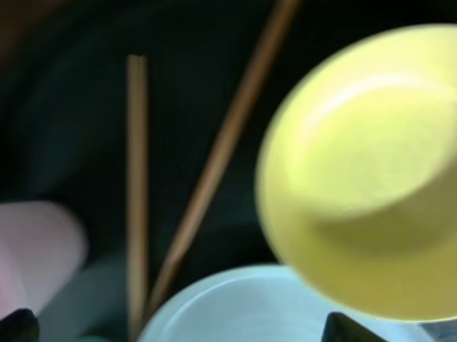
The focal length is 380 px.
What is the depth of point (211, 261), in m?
0.23
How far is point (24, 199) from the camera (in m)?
0.26
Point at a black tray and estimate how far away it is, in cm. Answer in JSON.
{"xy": [48, 142], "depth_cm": 24.7}
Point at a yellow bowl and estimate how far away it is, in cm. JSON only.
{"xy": [404, 179], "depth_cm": 19.0}
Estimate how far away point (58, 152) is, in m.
0.25
